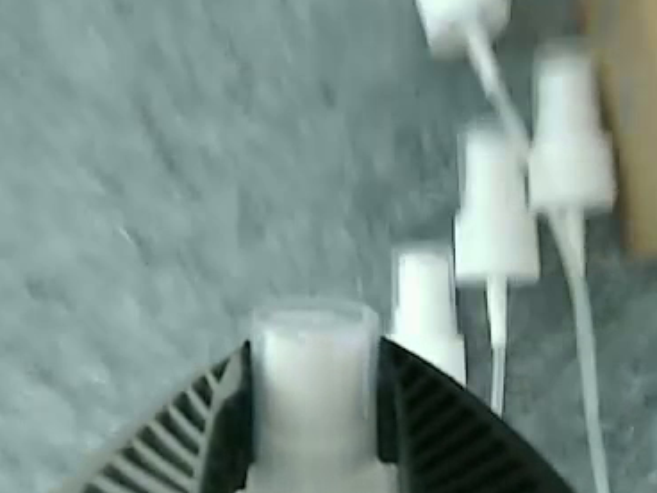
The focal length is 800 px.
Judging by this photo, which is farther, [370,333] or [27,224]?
[27,224]

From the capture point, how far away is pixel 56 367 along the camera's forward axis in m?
0.232

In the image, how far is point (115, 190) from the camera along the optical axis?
0.764ft

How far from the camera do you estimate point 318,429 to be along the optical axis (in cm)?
12.2

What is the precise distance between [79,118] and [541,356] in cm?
14.7

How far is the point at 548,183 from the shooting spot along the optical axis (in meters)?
0.202

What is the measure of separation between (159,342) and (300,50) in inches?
3.58

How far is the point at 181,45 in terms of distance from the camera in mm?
234

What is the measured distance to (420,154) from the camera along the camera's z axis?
0.735ft

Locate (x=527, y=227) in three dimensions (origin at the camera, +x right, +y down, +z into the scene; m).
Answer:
(0.051, -0.005, 0.204)

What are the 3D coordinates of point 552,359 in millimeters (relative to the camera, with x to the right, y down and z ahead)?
(61, 31, 217)

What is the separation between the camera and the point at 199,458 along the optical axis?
106 mm

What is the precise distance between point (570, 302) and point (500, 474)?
12.5cm

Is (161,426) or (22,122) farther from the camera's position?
(22,122)

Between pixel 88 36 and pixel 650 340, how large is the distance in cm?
17.9

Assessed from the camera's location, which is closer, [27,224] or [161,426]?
[161,426]

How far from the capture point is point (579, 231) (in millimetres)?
204

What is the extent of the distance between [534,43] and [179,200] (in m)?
0.108

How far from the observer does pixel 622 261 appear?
0.216 m

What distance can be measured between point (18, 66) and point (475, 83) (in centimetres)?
13.1

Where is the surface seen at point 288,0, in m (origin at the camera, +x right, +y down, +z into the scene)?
(-0.011, -0.068, 0.230)
